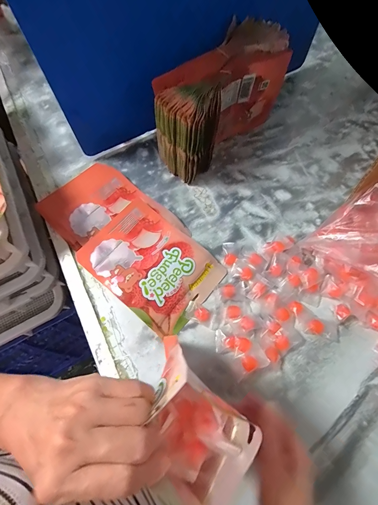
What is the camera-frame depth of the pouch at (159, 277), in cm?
46.2
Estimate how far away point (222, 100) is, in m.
0.473
